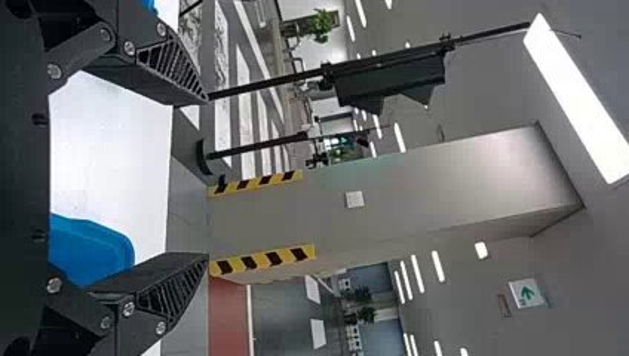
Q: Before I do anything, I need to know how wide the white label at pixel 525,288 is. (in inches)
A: around 9.5in
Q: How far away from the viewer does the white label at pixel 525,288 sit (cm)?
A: around 286.4cm
